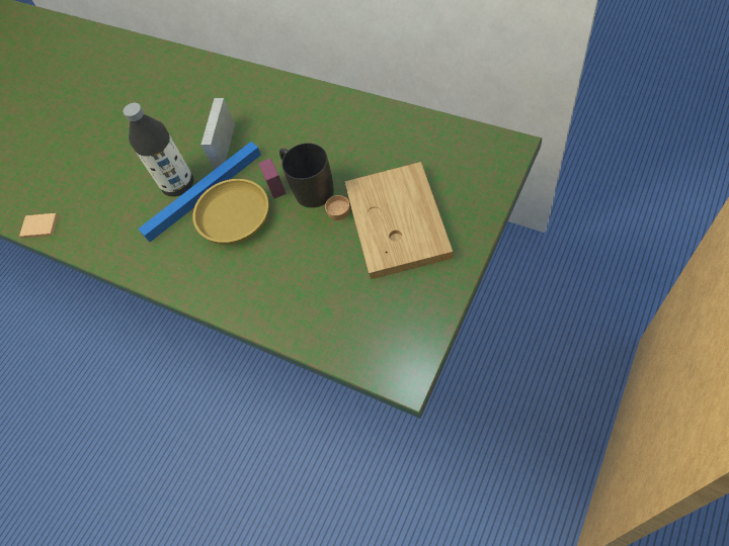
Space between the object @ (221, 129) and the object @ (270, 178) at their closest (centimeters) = 9.7 cm
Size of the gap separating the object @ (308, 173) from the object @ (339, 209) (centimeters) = 0.7 cm
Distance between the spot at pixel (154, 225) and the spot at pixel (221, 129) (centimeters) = 22.8 cm
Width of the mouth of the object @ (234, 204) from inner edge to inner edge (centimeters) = 13.3 cm
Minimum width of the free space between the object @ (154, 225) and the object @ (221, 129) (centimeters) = 0.7 cm
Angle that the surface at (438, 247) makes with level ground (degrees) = 0 degrees
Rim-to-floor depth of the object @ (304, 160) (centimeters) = 8.5 cm
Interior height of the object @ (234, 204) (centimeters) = 1.8 cm
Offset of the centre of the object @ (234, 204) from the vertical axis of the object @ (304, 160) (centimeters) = 15.6 cm
